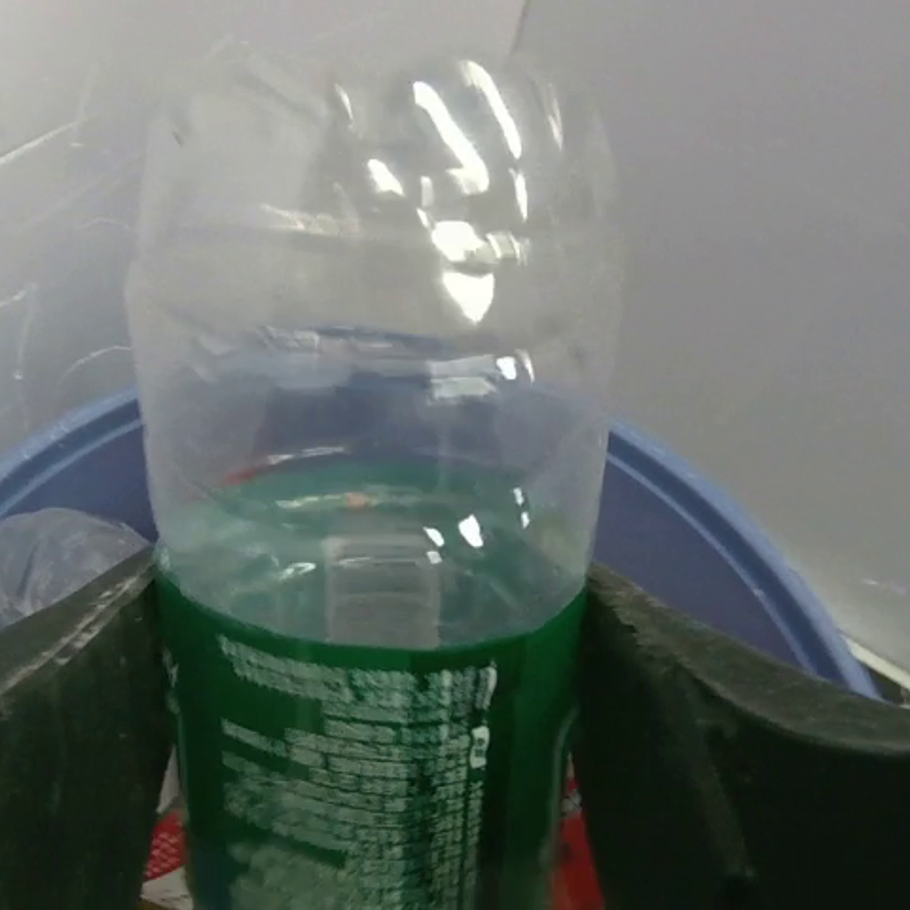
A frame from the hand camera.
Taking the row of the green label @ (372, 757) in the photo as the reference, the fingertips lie above it.
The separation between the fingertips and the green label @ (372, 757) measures 4.7 centimeters.
